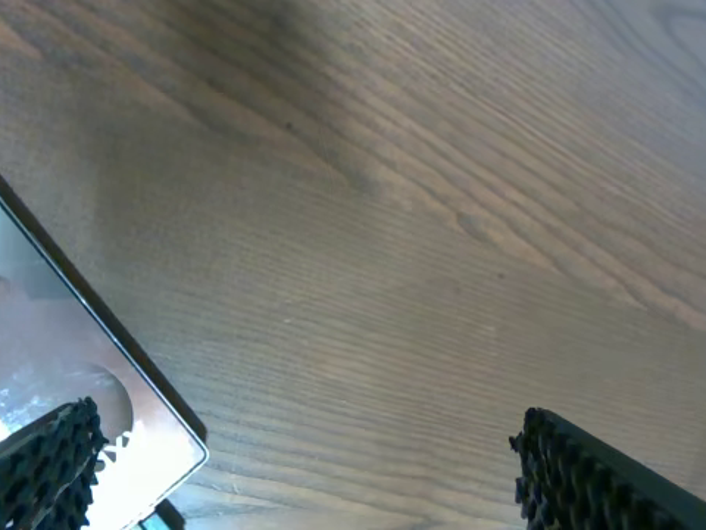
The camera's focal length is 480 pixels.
What's the z-distance of point [93, 368] from the camera in inches? Return JSON.
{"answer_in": 8.2}
Which is further off, point [165, 368] or point [346, 511]? Return JSON.
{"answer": "point [346, 511]"}
Can you tell me whether point [602, 217] or point [339, 242] is closer to the camera? Return JSON.
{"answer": "point [339, 242]"}
